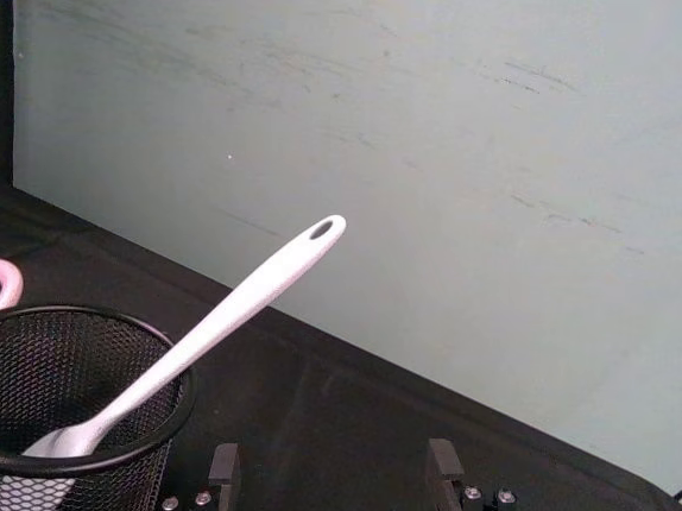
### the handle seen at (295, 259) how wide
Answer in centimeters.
I'd estimate 1.2 cm.

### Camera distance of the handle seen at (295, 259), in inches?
Its depth is about 7.3 in.

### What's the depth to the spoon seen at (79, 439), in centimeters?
Roughly 18.7 cm from the viewpoint.

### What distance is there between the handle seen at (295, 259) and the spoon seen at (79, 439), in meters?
~0.113 m

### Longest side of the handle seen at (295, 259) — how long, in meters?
Looks like 0.132 m.

